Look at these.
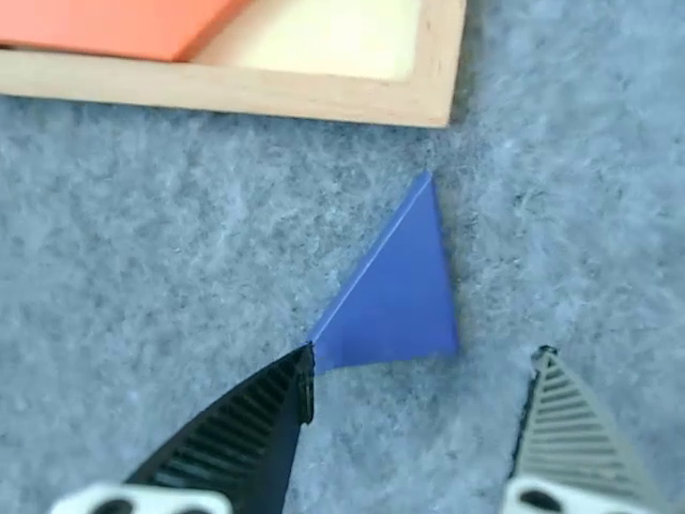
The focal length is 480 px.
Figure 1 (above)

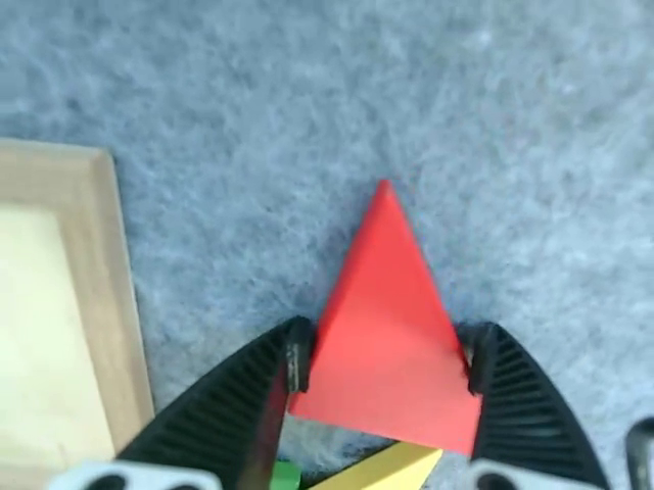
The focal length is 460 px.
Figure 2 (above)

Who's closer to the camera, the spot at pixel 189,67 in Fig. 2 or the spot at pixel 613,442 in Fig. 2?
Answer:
The spot at pixel 189,67 in Fig. 2
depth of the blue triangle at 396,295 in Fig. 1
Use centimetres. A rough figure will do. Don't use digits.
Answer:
Thirteen centimetres
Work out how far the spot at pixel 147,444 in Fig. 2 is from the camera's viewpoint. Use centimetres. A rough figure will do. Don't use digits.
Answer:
Eight centimetres
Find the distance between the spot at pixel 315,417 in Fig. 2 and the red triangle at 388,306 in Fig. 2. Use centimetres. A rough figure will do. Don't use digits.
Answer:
Four centimetres
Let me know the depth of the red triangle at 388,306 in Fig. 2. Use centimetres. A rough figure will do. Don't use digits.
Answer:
Ten centimetres
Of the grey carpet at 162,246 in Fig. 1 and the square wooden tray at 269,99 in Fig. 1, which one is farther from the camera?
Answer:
The grey carpet
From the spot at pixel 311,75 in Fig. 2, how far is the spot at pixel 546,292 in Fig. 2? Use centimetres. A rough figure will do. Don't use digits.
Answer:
Eight centimetres
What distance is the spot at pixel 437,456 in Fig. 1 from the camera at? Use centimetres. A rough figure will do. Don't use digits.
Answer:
Fifteen centimetres
